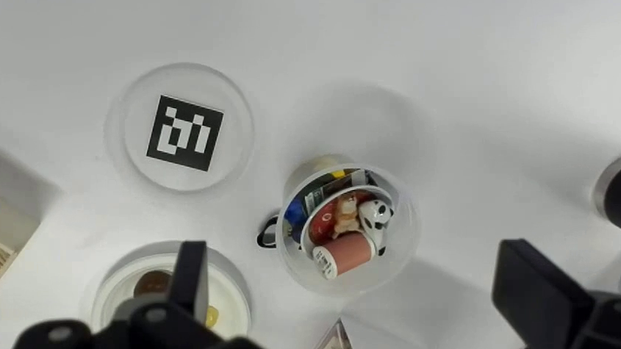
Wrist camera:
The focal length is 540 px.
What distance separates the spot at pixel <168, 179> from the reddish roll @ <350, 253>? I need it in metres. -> 0.172 metres
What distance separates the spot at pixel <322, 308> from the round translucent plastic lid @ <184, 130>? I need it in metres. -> 0.228 metres
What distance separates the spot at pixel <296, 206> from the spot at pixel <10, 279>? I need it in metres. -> 0.278 metres
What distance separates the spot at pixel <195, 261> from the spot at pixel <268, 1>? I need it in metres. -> 0.342 metres
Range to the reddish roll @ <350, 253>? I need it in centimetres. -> 43.7 centimetres
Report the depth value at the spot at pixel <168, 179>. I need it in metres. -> 0.471 metres
